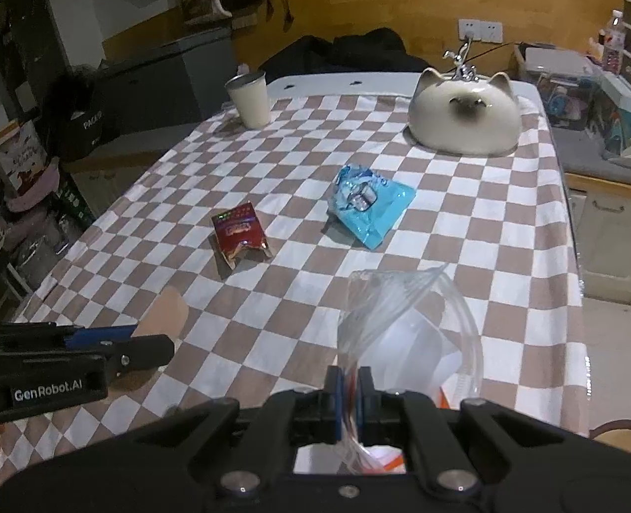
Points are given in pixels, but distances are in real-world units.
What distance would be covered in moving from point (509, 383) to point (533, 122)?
0.46 meters

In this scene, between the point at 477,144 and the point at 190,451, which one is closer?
the point at 190,451

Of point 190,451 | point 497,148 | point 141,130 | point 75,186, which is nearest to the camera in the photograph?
point 190,451

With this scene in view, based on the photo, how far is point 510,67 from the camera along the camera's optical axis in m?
1.14

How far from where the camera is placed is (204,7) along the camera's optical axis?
134.7 cm

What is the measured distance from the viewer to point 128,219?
0.56 m

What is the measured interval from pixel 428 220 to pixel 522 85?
1.882 feet

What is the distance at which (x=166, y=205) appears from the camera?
1.831ft

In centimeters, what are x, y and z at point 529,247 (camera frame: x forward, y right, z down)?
(34.5, 22.6, -1.3)

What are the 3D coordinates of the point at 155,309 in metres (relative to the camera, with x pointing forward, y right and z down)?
(0.218, -0.102, 0.032)

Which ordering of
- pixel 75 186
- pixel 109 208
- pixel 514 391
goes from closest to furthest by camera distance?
pixel 514 391 → pixel 109 208 → pixel 75 186

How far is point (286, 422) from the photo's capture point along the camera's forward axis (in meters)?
0.08

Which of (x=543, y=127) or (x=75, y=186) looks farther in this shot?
(x=75, y=186)

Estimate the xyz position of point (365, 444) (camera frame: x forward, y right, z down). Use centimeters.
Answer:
(9.0, 1.3, 5.1)

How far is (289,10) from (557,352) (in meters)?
1.63

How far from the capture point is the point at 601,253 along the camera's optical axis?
92.8 centimetres

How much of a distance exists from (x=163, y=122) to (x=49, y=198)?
100.1 cm

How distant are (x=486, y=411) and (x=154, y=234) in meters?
0.52

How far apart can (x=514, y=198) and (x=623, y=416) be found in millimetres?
938

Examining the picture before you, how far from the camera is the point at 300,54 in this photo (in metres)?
1.14

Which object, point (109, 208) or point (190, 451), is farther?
point (109, 208)

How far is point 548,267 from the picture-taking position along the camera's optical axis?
0.32 metres

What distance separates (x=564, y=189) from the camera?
40.3 centimetres
